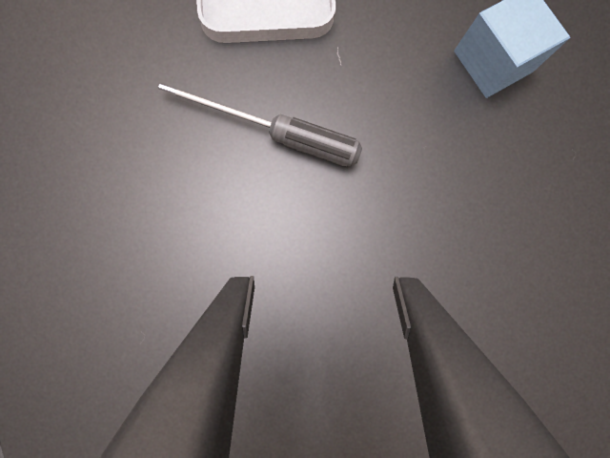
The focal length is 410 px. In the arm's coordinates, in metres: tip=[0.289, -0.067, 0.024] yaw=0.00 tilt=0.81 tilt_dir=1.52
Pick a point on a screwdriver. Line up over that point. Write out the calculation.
Screwdriver: pixel (295, 134)
Where the gripper would land, going straight down: (303, 291)
Gap right in the image ≈ -0.005 m
Gap up in the image ≈ 0.084 m
Image right, in the arm's axes = (cos(yaw), sin(yaw)) = (cos(0.00), sin(0.00)) = (1.000, 0.000)
Image up, in the arm's axes = (-sin(yaw), cos(yaw)) = (0.000, 1.000)
Move = gap right * image right + gap up * image up = -0.005 * (1.000, 0.000) + 0.084 * (0.000, 1.000) = (-0.005, 0.084) m
Target = tip + move = (0.289, -0.067) + (-0.005, 0.084) = (0.284, 0.017) m
Length of the move = sqrt((-0.005)^2 + 0.084^2) = 0.084 m
Already lined up (within 0.02 m)? 0.084 >= 0.02, so no
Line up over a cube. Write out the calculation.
Cube: pixel (509, 43)
Where the gripper would land, going straight down: (303, 291)
Gap right in the image ≈ 0.106 m
Gap up in the image ≈ 0.128 m
Image right, in the arm's axes = (cos(yaw), sin(yaw)) = (cos(0.00), sin(0.00)) = (1.000, 0.000)
Image up, in the arm's axes = (-sin(yaw), cos(yaw)) = (0.000, 1.000)
Move = gap right * image right + gap up * image up = 0.106 * (1.000, 0.000) + 0.128 * (0.000, 1.000) = (0.106, 0.128) m
Target = tip + move = (0.289, -0.067) + (0.106, 0.128) = (0.395, 0.061) m
Length of the move = sqrt(0.106^2 + 0.128^2) = 0.166 m
Already lined up (within 0.02 m)? 0.166 >= 0.02, so no
